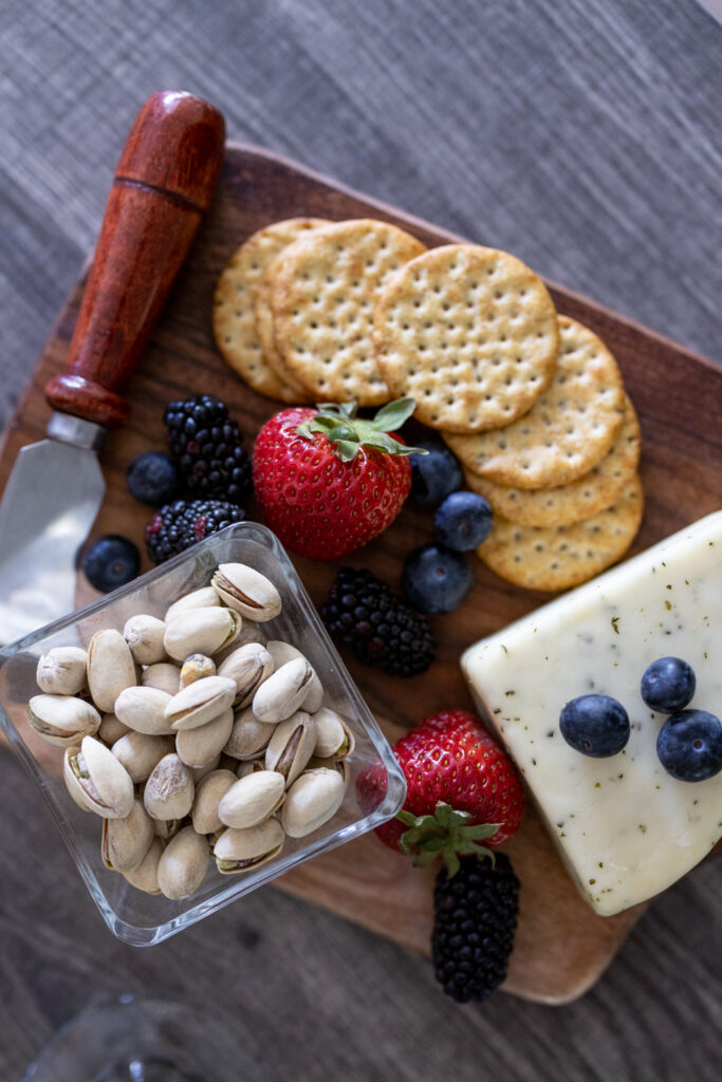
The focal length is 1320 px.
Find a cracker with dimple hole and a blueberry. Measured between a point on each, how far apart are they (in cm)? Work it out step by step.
Cracker with dimple hole: at (466, 338), depth: about 34.5 cm
Blueberry: at (436, 579), depth: about 34.1 cm
Gap in the image plane: about 6.4 cm
Depth gap = 34.5 - 34.1 = 0.4 cm
Total distance = sqrt(gap in the image plane^2 + depth gap^2) = sqrt(6.4^2 + 0.4^2) = 6.4 cm
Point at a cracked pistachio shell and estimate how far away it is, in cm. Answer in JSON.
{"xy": [97, 779], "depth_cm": 29.1}
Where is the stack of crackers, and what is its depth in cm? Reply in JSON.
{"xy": [454, 374], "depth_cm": 34.4}
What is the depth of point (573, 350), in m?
0.35
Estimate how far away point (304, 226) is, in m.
0.35
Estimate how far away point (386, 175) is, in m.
0.37
